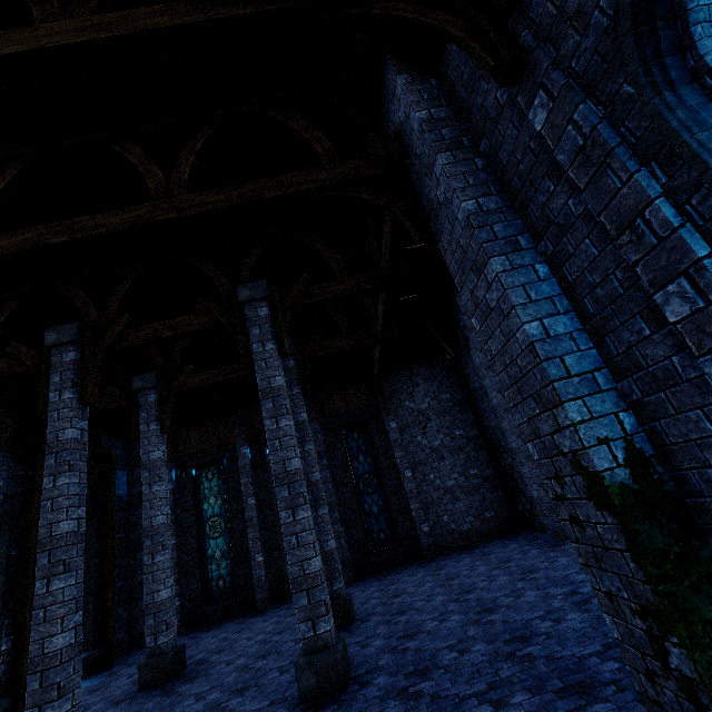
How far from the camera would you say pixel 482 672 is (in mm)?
4547

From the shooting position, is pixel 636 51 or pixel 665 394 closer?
pixel 636 51

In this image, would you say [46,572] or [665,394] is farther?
[46,572]

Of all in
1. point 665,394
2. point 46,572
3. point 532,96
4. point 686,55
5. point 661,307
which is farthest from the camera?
point 46,572

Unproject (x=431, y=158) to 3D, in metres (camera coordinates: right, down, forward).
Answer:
(0.92, -2.42, 4.36)

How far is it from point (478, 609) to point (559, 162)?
24.2ft

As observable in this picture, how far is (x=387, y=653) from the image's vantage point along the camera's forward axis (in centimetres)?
590

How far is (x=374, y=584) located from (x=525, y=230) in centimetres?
1130

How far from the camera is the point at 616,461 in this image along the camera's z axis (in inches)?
110

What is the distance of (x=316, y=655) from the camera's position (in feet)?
17.2

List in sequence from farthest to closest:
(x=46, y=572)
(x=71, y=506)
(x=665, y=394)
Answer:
(x=71, y=506)
(x=46, y=572)
(x=665, y=394)

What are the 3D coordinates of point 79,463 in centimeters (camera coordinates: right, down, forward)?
(-517, 201, 666)

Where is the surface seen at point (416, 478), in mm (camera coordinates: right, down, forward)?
(2323, 4710, 13641)

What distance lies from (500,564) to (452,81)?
1040cm

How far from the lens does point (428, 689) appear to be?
14.8 feet

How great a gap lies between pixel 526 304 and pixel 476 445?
38.9ft

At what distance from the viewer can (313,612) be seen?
551cm

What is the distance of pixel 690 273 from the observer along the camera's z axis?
217 centimetres

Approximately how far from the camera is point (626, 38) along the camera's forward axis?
6.50 feet

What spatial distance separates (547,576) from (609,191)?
7.75 m

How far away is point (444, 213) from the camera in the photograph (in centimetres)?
437

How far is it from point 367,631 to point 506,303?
724 centimetres

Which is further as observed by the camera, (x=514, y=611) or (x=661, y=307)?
(x=514, y=611)
